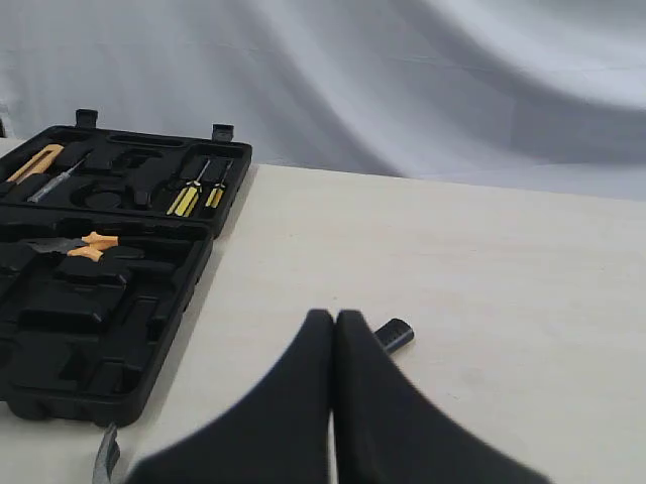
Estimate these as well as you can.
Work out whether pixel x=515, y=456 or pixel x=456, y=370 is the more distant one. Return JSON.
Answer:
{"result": "pixel x=456, y=370"}
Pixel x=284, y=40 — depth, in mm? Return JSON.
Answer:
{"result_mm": 1048}
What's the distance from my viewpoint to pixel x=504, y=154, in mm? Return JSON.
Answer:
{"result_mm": 1147}
